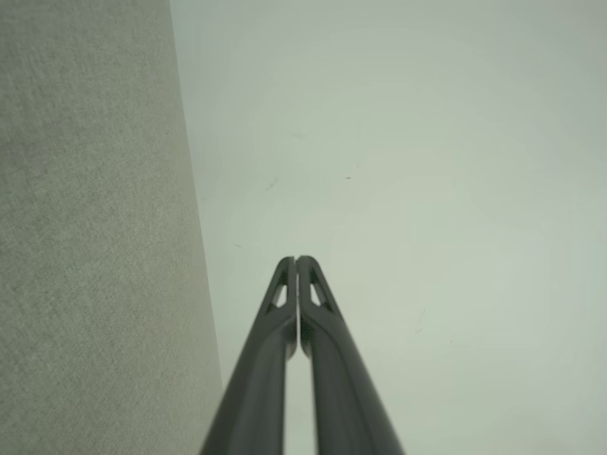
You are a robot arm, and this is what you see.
<question>what depth is pixel (160, 430) at
In metres, please. Return JSON.</question>
<answer>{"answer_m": 0.279}</answer>
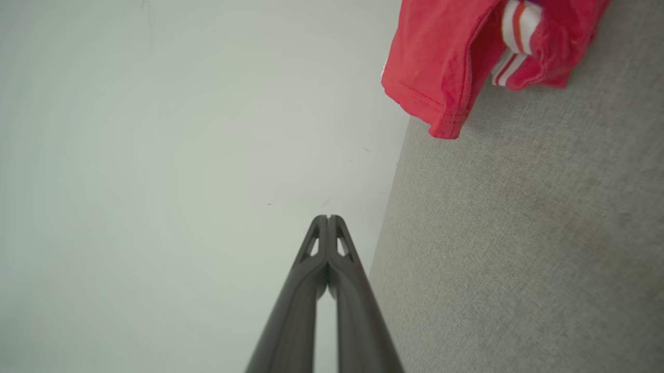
<question>what depth is pixel (286, 205) at
In metres, please. Return JSON.</question>
<answer>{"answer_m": 0.563}</answer>
